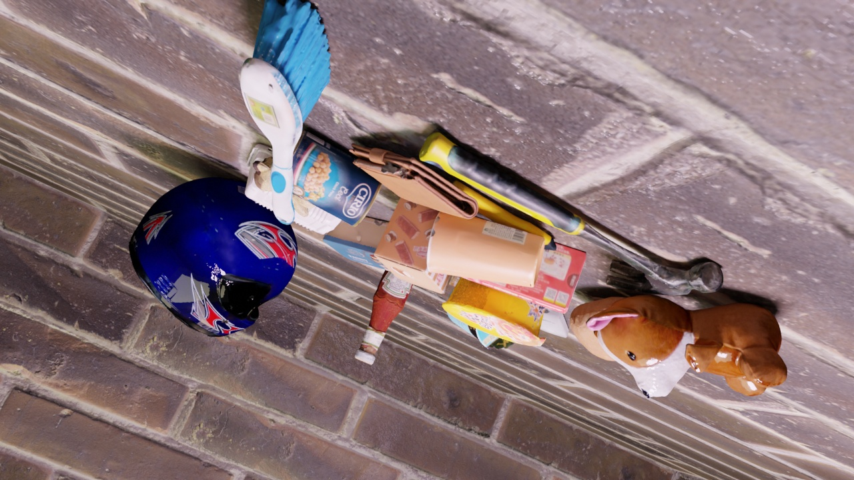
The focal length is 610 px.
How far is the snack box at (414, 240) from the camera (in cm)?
80.6
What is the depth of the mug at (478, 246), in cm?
70.4
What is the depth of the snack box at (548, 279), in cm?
75.4
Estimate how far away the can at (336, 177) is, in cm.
74.1
